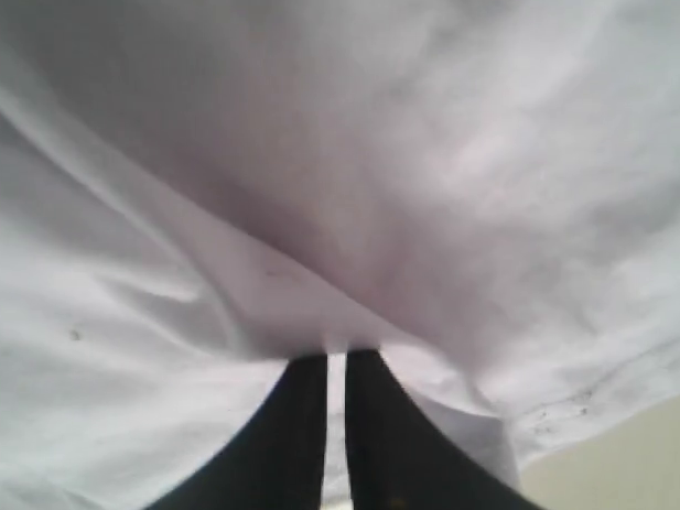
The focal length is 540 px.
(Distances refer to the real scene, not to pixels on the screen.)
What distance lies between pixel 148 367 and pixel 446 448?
9.8cm

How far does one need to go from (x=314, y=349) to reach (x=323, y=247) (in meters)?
0.027

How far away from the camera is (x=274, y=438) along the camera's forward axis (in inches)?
3.15

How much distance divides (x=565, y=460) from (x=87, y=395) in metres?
0.170

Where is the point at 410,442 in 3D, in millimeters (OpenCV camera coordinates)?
(10, 27, 80)

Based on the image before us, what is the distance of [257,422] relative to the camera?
0.085m

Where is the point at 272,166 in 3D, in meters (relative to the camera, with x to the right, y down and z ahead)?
(-0.015, -0.019, 0.117)

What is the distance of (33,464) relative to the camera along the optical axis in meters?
0.168

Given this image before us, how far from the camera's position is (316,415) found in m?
0.101

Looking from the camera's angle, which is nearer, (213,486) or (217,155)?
(213,486)

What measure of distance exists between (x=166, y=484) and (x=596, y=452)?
0.155m

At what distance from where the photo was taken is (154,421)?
0.539ft

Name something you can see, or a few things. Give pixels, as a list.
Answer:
- white T-shirt (424, 153)

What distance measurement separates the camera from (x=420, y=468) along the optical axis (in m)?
0.073

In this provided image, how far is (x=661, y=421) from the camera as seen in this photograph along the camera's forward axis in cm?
20.4

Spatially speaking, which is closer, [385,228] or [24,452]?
[385,228]

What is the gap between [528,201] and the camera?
0.139 meters

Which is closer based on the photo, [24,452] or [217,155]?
[217,155]
